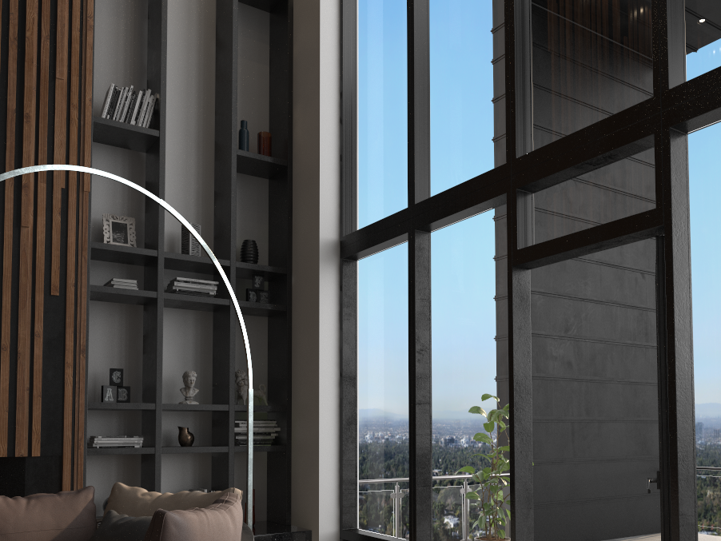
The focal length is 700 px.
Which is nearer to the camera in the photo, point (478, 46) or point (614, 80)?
point (614, 80)

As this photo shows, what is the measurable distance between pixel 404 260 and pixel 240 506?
7.15ft

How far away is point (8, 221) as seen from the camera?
4.20 meters

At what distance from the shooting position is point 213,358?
518 cm

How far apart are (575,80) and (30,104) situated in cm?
309

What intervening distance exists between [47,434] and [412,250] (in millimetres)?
2422

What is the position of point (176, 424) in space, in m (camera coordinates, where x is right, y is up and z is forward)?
(-1.33, -1.10, 4.95)

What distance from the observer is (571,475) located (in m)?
6.74

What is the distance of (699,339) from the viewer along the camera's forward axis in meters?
2.75

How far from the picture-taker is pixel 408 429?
411 centimetres

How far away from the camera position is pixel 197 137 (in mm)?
5505

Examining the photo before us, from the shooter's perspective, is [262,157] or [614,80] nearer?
[614,80]

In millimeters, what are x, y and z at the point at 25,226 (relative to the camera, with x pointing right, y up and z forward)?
(-1944, 242, 4233)

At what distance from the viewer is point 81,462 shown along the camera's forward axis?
4108mm

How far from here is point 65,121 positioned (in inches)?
178

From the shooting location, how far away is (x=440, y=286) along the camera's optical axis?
166 inches

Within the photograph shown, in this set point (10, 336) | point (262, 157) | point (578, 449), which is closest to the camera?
point (10, 336)

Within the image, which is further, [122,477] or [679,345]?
[122,477]

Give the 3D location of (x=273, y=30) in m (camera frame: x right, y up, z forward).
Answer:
(-0.68, 1.85, 5.95)

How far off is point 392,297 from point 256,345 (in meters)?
1.34

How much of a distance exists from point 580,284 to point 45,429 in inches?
209

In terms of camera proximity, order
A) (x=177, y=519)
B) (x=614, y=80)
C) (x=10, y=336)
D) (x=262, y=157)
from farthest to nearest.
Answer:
(x=262, y=157) → (x=10, y=336) → (x=614, y=80) → (x=177, y=519)

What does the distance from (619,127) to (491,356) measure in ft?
4.26
